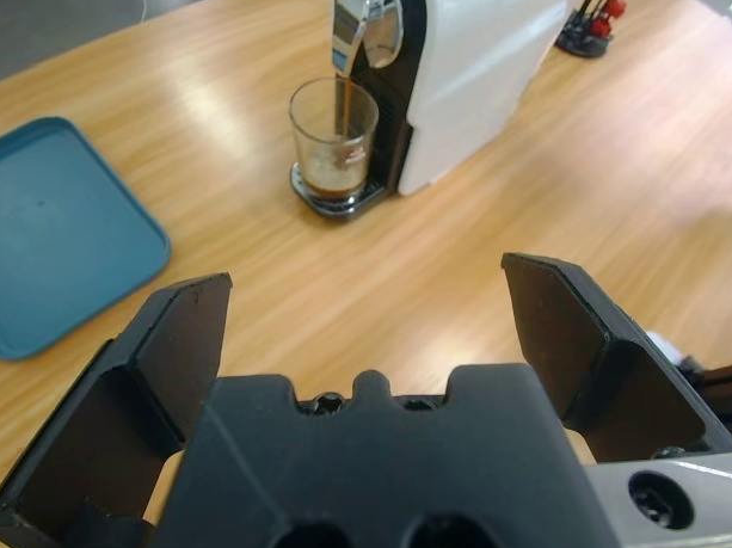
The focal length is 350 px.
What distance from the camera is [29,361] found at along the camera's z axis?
0.934 feet

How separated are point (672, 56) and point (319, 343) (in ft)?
2.492

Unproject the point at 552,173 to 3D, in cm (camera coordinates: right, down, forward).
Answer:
(22.9, -12.3, 44.4)

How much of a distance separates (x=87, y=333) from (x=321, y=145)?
25.4cm

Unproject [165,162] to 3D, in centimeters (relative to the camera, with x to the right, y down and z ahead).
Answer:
(-21.3, -11.7, 38.6)

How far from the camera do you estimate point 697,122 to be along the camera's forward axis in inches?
20.77

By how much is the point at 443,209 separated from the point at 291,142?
189 millimetres

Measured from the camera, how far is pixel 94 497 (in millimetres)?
62

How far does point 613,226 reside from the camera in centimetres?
41.9

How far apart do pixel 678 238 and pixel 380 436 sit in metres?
0.534

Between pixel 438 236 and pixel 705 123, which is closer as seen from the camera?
pixel 438 236

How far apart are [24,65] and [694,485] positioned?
2137 mm

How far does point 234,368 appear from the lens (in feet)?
0.989

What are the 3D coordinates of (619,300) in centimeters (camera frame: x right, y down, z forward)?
(27.0, 2.8, 37.5)

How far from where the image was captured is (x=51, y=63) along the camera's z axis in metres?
0.430

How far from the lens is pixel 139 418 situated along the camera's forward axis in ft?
0.248

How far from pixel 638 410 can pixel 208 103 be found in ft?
1.598

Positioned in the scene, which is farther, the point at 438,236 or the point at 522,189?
the point at 522,189

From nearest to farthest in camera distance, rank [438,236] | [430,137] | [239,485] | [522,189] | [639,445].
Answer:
1. [239,485]
2. [639,445]
3. [430,137]
4. [438,236]
5. [522,189]

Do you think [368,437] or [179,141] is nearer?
[368,437]

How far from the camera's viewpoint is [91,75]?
0.427 metres

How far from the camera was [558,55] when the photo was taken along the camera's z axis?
55.4 cm

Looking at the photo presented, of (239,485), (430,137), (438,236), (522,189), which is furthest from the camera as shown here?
(522,189)
